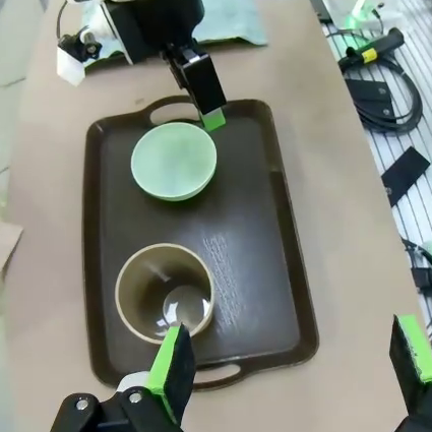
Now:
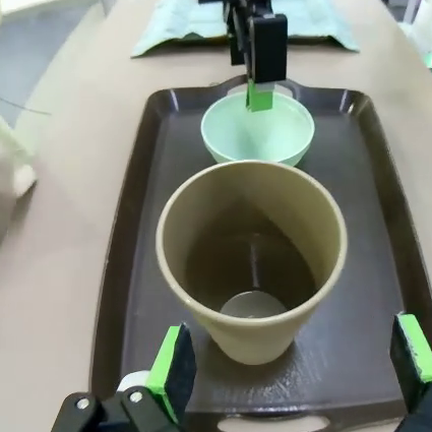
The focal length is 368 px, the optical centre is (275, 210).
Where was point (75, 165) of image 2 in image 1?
[42, 195]
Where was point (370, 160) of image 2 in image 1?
[269, 163]
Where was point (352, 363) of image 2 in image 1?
[254, 327]
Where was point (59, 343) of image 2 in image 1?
[64, 337]
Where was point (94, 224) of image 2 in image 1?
[68, 245]
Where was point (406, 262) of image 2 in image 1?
[291, 252]
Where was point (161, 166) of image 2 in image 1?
[107, 189]
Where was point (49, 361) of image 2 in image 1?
[60, 351]
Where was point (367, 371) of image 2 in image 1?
[265, 332]
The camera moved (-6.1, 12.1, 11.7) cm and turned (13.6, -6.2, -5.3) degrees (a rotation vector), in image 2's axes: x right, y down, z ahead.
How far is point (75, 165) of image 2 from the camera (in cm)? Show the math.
Match in image 1: (42, 195)
Lens distortion: too large to triangulate
Depth by eye ≈ 39.5 cm
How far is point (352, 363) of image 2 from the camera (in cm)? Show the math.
Match in image 1: (254, 327)
Lens distortion: too large to triangulate
Depth by eye ≈ 28.2 cm
